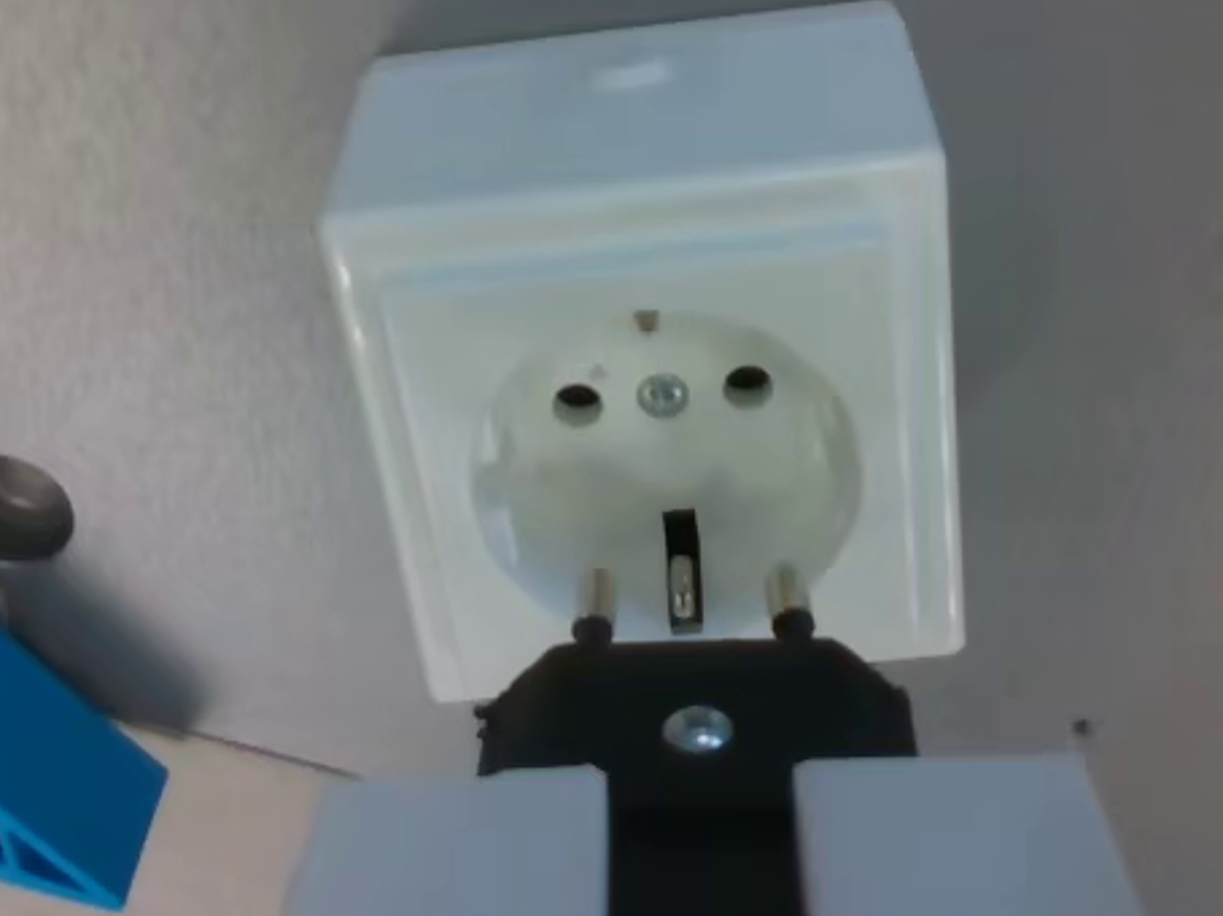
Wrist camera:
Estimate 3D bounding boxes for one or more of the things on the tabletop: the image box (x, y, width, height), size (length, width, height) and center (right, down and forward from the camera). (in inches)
- white power socket: [321, 3, 643, 697]; [2.4, 2.3, 1.8]; [0.2, -0.5, 7.6] in

